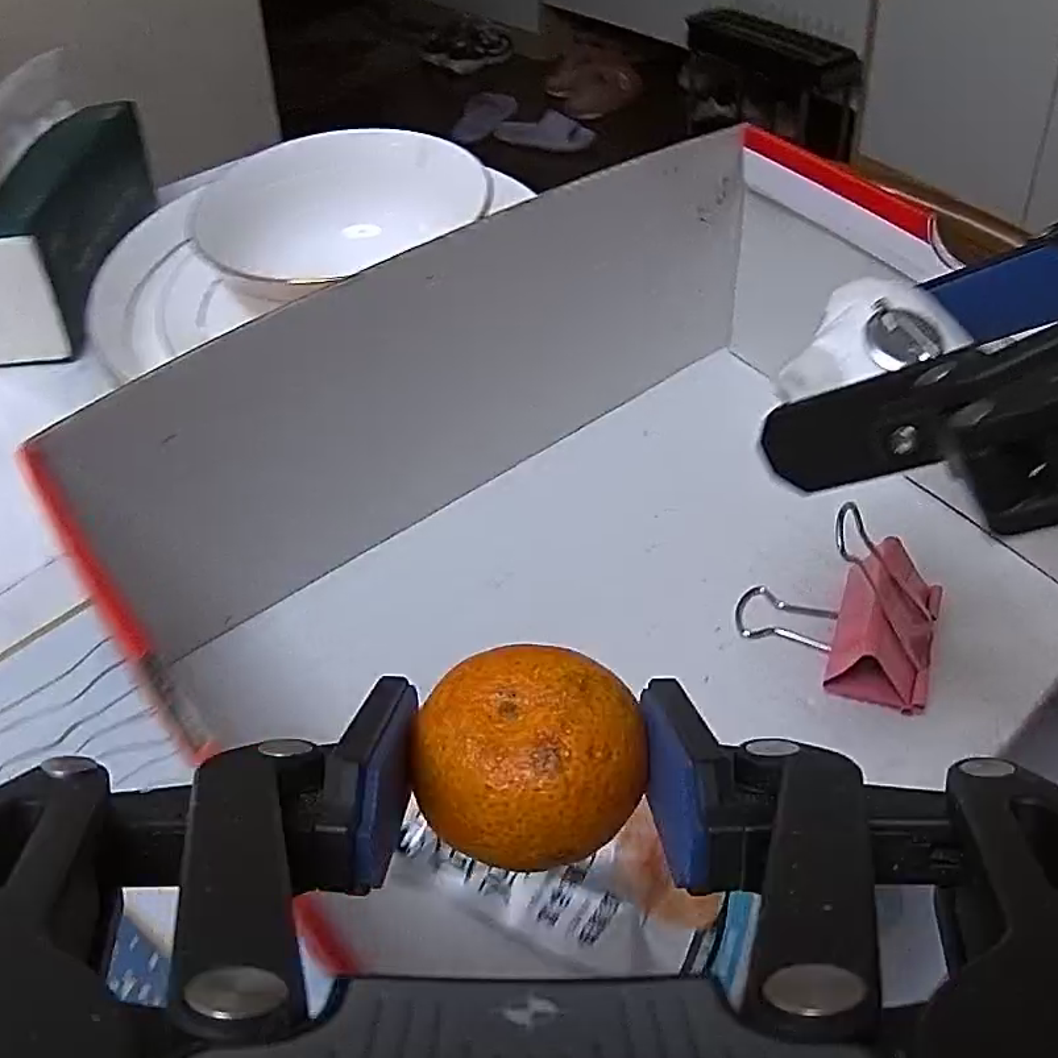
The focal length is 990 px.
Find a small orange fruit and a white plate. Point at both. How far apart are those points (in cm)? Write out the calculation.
Small orange fruit: pixel (526, 743), depth: about 12.7 cm
White plate: pixel (160, 298), depth: about 39.6 cm
Difference in the image plane: about 18.9 cm
Depth difference = 39.6 - 12.7 = 26.9 cm
Straight-line distance = sqrt(difference in the image plane^2 + depth difference^2) = sqrt(18.9^2 + 26.9^2) = 32.9 cm
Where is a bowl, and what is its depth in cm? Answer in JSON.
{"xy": [299, 215], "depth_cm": 38.5}
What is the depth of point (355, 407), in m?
0.305
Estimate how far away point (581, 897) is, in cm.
24.3
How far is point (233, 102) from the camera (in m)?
1.238
